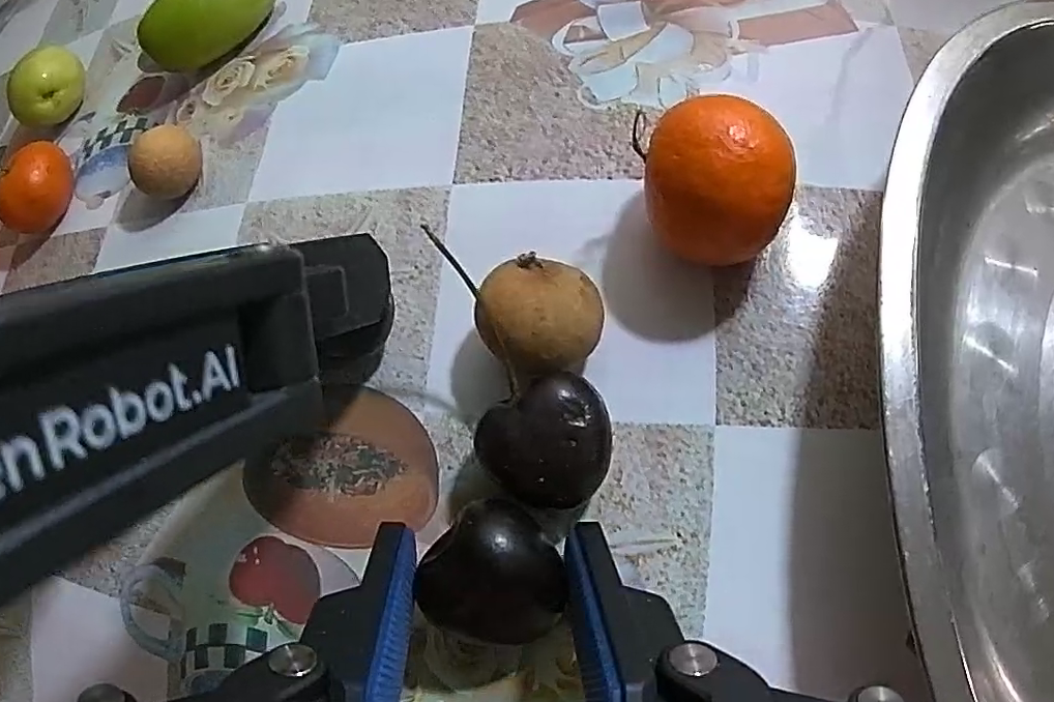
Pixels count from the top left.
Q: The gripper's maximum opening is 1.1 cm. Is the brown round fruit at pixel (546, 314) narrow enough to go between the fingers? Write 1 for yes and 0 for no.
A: 0
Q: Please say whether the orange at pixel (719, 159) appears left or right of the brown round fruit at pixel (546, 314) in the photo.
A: Right.
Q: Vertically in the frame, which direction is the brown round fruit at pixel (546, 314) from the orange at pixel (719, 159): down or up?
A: Down.
